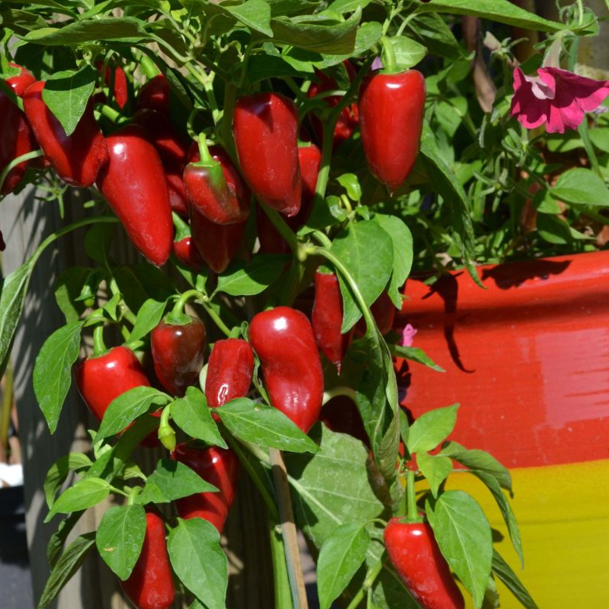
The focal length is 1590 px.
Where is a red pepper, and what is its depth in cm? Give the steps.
Position in the image: (138, 192)
Edges: (120, 130), (160, 265)
Apparent span = sqrt((160 - 120)**2 + (265 - 130)**2) = 141 px
Actual span ~ 6.3 cm
Depth = focal length * actual span / apparent span = 1590 * 6.3 / 141 = 71.0 cm
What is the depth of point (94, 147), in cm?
69.5
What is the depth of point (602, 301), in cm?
81.9
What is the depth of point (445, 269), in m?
0.857
